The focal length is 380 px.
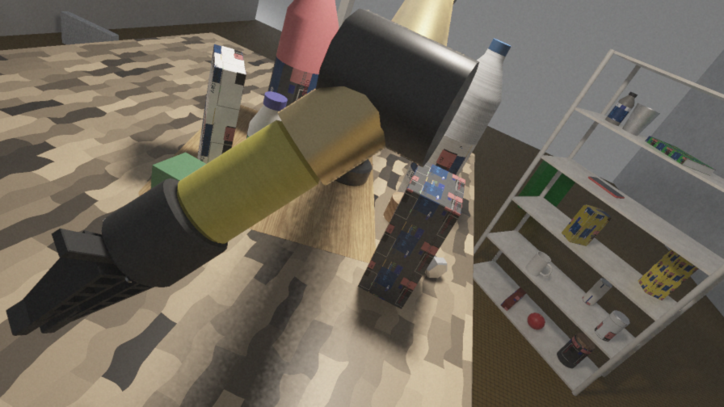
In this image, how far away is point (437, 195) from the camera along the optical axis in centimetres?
42.0

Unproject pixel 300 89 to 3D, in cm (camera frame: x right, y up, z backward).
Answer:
(-10.5, 19.6, -64.7)

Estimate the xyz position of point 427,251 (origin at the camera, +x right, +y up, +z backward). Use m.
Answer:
(0.075, -0.055, -0.434)

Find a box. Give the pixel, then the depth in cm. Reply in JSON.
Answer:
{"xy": [221, 102], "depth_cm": 47.6}

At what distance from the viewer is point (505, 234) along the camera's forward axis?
78.08 inches

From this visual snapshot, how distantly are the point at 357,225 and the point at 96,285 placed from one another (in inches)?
16.25

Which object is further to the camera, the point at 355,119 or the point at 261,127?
the point at 261,127

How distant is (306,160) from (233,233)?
6.5 centimetres

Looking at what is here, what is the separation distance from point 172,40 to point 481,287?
5.575ft

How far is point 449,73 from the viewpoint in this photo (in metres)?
0.199

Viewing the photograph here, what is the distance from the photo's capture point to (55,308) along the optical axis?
21.4 centimetres

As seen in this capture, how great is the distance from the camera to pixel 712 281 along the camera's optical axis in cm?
121.2

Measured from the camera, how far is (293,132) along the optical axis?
0.209 meters

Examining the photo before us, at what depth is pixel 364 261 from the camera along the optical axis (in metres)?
0.534

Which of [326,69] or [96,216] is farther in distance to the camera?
[96,216]

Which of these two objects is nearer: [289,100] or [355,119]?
[355,119]

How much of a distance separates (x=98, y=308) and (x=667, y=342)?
9.237ft

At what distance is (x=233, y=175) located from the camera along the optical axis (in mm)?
211
